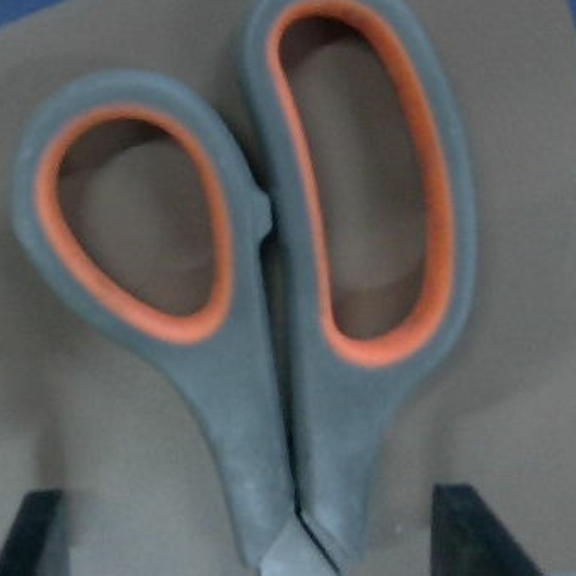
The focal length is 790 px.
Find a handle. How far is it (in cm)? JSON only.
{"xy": [351, 380], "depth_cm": 13.9}
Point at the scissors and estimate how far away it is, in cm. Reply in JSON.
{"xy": [295, 512], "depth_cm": 14.4}
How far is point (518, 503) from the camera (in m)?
0.155
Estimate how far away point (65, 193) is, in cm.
14.3
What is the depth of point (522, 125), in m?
0.144
